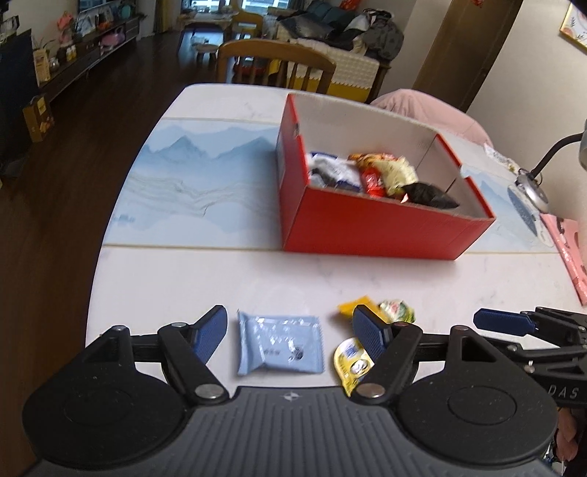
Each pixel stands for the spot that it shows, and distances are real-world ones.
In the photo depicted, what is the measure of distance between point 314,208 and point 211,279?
0.427ft

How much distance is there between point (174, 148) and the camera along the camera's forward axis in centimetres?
39.4

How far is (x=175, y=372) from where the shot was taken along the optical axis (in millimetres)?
69

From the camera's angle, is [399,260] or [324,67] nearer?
[399,260]

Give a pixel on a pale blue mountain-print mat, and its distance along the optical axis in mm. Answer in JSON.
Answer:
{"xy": [191, 173], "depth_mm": 370}

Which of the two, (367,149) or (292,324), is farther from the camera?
(367,149)

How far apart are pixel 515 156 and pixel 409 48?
55.97 inches

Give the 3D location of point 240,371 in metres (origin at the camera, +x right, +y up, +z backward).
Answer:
(-0.043, -0.109, -0.218)

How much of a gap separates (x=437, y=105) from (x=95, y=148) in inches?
76.07

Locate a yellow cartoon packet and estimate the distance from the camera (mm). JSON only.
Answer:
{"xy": [350, 363], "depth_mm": 249}

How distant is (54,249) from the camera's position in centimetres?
97.5

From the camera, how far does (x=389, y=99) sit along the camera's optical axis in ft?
2.77

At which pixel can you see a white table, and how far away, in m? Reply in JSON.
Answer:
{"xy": [206, 272], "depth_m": 0.288}

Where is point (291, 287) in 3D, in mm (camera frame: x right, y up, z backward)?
(2, -47, -300)

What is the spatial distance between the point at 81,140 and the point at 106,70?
158.8 cm

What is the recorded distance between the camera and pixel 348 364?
0.814 feet

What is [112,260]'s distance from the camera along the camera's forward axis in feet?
0.87

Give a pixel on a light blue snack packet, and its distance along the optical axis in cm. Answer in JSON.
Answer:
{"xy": [281, 347], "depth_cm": 23.9}

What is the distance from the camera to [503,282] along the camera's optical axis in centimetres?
38.8

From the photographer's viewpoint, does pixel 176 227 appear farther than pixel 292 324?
Yes

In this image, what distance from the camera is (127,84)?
1.97 metres
